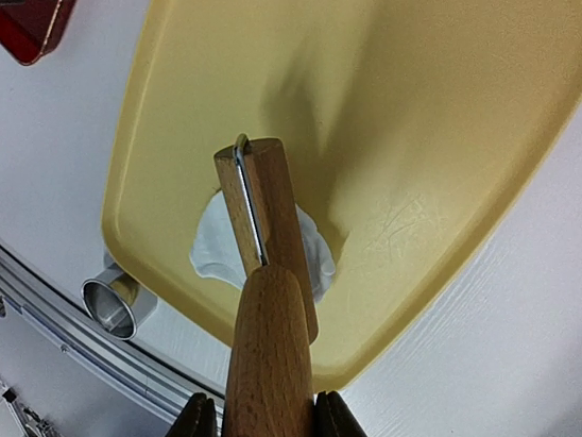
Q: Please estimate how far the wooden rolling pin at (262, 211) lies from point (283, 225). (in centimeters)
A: 1.4
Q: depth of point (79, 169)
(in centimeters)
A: 26.5
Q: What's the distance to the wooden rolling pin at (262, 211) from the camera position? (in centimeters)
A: 14.4
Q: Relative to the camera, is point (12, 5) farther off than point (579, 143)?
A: yes
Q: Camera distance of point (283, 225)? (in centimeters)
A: 15.3
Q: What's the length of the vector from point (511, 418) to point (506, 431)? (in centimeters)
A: 1.9
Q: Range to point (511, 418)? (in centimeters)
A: 23.2
